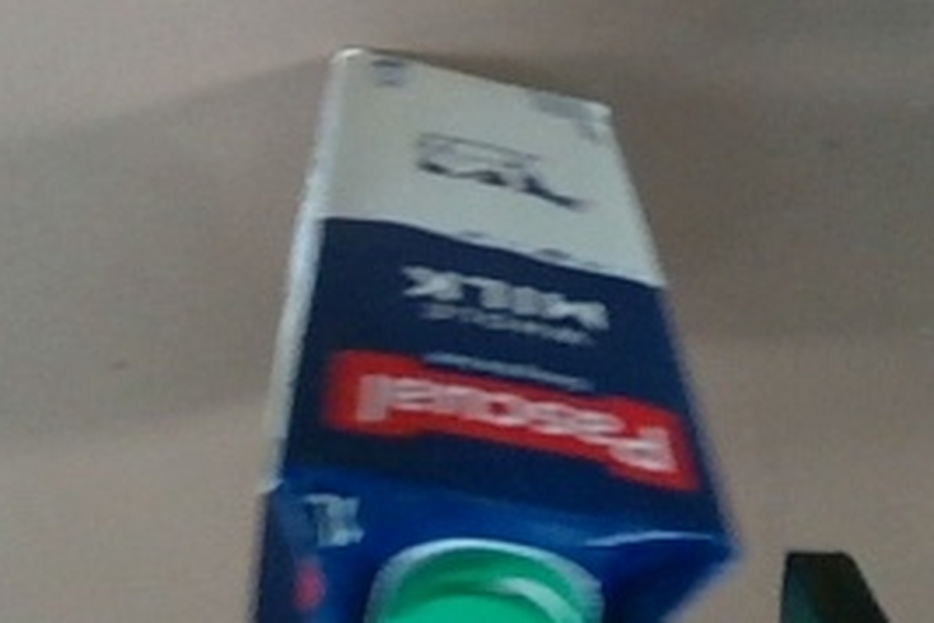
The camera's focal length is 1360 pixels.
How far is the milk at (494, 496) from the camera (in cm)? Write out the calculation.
Actual span ~ 6.7 cm
Edges: (272, 470), (727, 524)
Span in the image = sqrt((727 - 272)**2 + (524 - 470)**2) = 458 px
Distance = focal length * actual span / span in the image = 1360 * 6.7 / 458 = 19.9 cm
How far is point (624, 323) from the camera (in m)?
0.249
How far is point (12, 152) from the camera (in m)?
0.374
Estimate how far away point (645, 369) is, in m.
0.235
